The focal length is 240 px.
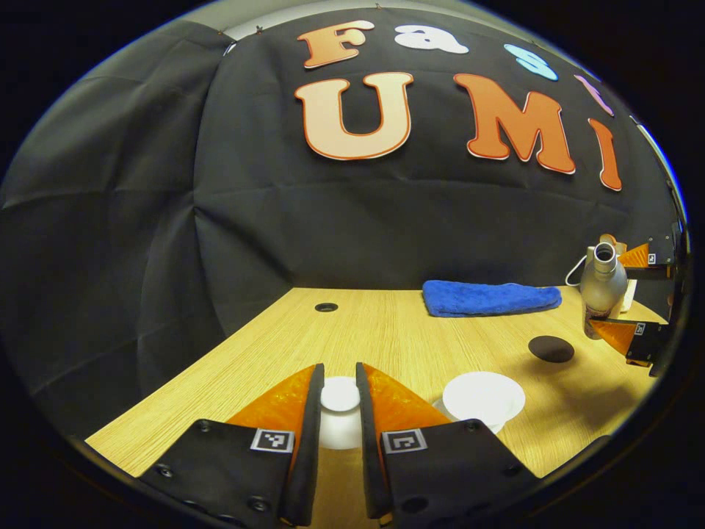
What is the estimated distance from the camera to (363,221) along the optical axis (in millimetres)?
626

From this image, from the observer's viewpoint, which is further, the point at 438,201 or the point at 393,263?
the point at 393,263

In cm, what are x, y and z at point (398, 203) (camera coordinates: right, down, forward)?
(11.9, -17.9, 58.8)

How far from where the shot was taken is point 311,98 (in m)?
0.507

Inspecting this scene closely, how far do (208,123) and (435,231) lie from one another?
2.530 ft

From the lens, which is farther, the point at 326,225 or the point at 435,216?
the point at 326,225

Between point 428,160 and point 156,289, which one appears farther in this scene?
point 428,160

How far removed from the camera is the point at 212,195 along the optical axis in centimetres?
57.5

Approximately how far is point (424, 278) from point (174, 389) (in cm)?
64.1

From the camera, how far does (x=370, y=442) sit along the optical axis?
63mm

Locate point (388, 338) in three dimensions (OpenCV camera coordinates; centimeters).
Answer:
(6.8, 15.7, 42.7)

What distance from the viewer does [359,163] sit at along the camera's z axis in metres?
0.567

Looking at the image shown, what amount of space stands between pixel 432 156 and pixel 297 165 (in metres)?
0.356

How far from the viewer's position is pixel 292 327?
47.4cm

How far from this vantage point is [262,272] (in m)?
0.694

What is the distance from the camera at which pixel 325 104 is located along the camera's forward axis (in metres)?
0.511

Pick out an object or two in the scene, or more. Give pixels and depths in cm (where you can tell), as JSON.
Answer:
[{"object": "open white teacup", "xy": [483, 397], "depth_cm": 16.3}, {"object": "dark round coaster", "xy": [551, 348]}, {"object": "wooden table", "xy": [379, 334], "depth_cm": 44.4}, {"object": "bottle", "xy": [602, 283]}, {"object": "white teacup lid", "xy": [341, 415], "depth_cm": 9.4}, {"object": "folded blue towel", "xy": [490, 297], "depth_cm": 52.1}]

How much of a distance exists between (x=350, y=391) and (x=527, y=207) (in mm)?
659
